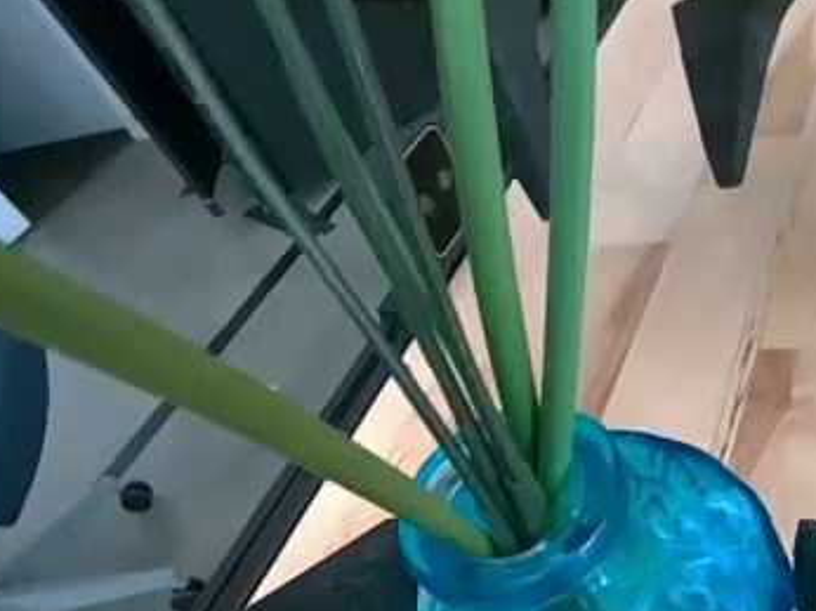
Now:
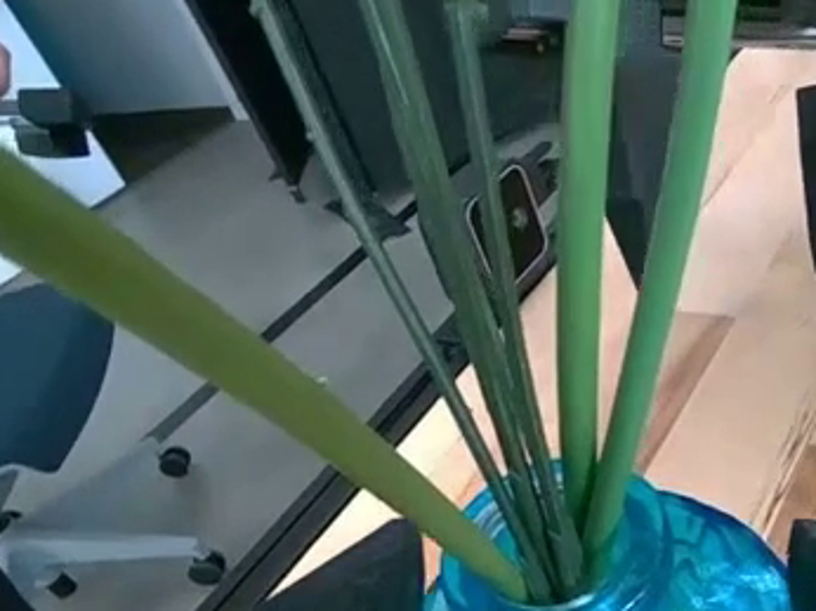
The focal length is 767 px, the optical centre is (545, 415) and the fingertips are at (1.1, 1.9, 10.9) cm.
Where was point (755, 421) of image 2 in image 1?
[705, 336]
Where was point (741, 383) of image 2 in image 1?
[685, 303]
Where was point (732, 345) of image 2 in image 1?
[671, 269]
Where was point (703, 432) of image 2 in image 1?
[657, 356]
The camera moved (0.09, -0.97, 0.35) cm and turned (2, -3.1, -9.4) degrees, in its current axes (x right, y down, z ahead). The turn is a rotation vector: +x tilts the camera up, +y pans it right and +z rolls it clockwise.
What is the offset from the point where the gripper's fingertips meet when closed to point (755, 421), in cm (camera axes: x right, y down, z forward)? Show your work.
In image 1: (705, 336)
Lens distortion: small
With the camera's turn undone = (705, 336) rotated by (-2, 3.1, 9.4) degrees = (757, 393)
Parallax in y = 393 − 421 = -28 px
Pixels from centre = 393 − 415 = -22 px
Depth = (focal length × move down − pixels from centre × move ahead) ÷ parallax = (767 × (-0.97) − (-22) × 0.35) ÷ (-28) = (-743.99 − (-7.7)) ÷ (-28) = -736.29 ÷ (-28) = 26.3 cm
Right of the camera = (x − centre x) × depth ÷ focal length = (755 − 545) × 26.3 ÷ 767 = 7.2 cm
Down from the camera = (y − centre y) × depth ÷ focal length = (421 − 415) × 26.3 ÷ 767 = 0.2 cm
From the fingertips = (right, down, depth) − fingertips = (7.2, 0.2, 26.3) − (1.1, 1.9, 10.9) = (6.1, -1.7, 15.4) cm
Is that point where the fingertips would close? no
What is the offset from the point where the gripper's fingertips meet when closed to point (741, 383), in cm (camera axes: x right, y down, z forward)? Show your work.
In image 1: (685, 303)
Lens distortion: small
With the camera's turn undone = (685, 303) rotated by (-2, 3.1, 9.4) degrees = (742, 357)
Parallax in y = 357 − 383 = -26 px
Pixels from centre = 357 − 415 = -58 px
Depth = (focal length × move down − pixels from centre × move ahead) ÷ parallax = (767 × (-0.97) − (-58) × 0.35) ÷ (-26) = (-743.99 − (-20.3)) ÷ (-26) = -723.69 ÷ (-26) = 27.8 cm
Right of the camera = (x − centre x) × depth ÷ focal length = (741 − 545) × 27.8 ÷ 767 = 7.1 cm
Down from the camera = (y − centre y) × depth ÷ focal length = (383 − 415) × 27.8 ÷ 767 = -1.2 cm
From the fingertips = (right, down, depth) − fingertips = (7.1, -1.2, 27.8) − (1.1, 1.9, 10.9) = (6.0, -3.1, 16.9) cm
Is that point where the fingertips would close? no
